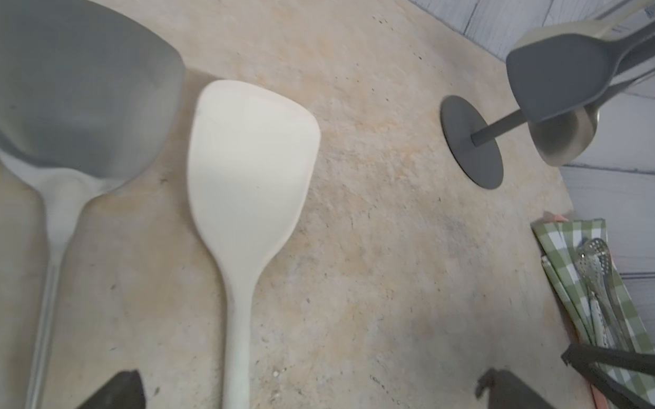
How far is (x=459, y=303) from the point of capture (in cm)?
37.5

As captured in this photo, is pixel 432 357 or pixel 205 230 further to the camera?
pixel 432 357

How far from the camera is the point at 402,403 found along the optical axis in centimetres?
28.7

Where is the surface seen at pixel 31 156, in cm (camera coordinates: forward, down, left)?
(17.1, -2.3, 15.3)

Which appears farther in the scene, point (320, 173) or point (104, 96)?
point (320, 173)

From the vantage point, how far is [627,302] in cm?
63.5

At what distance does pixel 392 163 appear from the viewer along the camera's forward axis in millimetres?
379

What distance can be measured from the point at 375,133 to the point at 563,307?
371 millimetres

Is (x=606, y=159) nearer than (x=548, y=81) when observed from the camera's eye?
No

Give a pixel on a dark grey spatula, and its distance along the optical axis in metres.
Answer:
(551,76), 0.386 metres

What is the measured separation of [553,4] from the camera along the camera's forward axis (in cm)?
64.3

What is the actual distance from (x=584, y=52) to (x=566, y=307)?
1.024 ft

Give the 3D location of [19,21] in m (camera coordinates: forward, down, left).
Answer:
(0.168, -0.090, 0.161)

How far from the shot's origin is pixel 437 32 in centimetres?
56.8

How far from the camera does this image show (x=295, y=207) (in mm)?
254

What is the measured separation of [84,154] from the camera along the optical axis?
7.33 inches

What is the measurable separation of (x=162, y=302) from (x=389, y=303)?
0.186 m

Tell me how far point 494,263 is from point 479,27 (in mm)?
439
